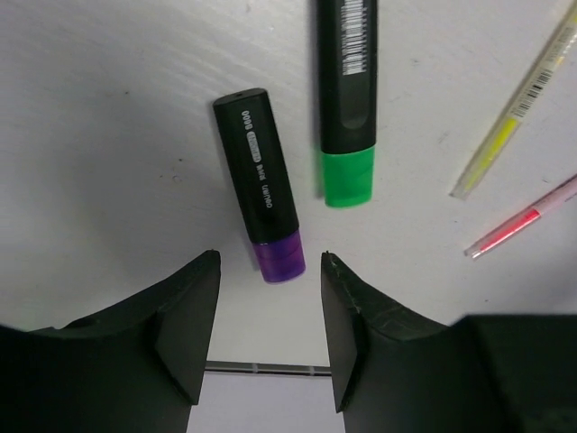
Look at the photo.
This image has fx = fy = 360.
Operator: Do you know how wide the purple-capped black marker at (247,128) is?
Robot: Probably around 2.5 centimeters.
